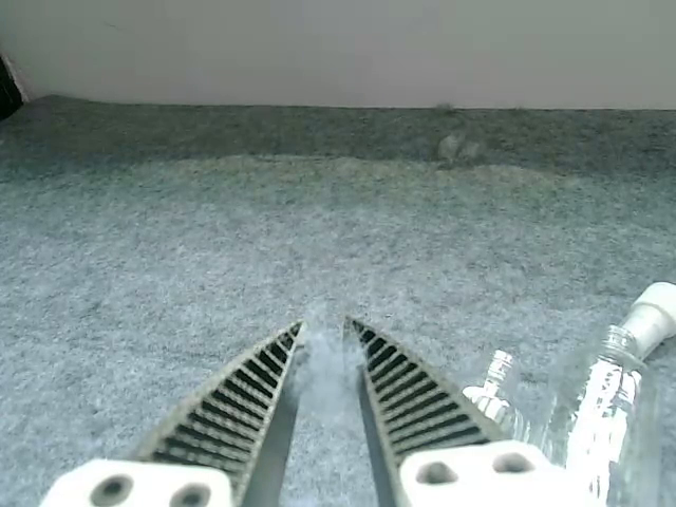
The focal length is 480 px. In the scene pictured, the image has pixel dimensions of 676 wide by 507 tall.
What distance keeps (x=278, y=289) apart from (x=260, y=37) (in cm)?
26.6

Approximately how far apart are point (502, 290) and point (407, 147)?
0.17 metres

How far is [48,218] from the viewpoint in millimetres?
362

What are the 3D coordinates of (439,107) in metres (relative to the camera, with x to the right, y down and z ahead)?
(0.094, -0.134, 0.439)

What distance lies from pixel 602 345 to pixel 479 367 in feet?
0.18

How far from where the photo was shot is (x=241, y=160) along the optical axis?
40.1cm

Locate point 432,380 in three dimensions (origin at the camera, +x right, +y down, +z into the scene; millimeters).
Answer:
(21, 28, 103)

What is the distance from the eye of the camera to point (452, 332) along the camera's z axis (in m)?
0.25

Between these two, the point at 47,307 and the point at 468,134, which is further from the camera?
the point at 468,134

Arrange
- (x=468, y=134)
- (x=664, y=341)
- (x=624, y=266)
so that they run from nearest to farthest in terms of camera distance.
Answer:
1. (x=664, y=341)
2. (x=624, y=266)
3. (x=468, y=134)

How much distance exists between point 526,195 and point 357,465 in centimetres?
21.9

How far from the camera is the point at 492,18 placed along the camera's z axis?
38.3 centimetres

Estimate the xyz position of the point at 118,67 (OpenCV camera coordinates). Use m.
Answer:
(-0.223, -0.189, 0.488)

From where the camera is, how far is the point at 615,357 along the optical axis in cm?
20.0

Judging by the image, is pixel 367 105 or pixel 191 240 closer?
pixel 191 240

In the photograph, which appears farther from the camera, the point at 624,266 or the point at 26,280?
the point at 26,280

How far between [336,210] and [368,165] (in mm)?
61

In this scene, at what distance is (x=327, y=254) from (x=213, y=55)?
10.51 inches

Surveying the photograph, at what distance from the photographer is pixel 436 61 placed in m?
0.41

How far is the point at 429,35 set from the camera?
15.84 inches

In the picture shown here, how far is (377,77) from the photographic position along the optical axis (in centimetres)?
43.6

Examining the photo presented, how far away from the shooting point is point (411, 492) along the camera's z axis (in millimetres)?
72

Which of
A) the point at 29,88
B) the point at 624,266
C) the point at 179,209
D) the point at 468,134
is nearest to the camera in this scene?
the point at 624,266
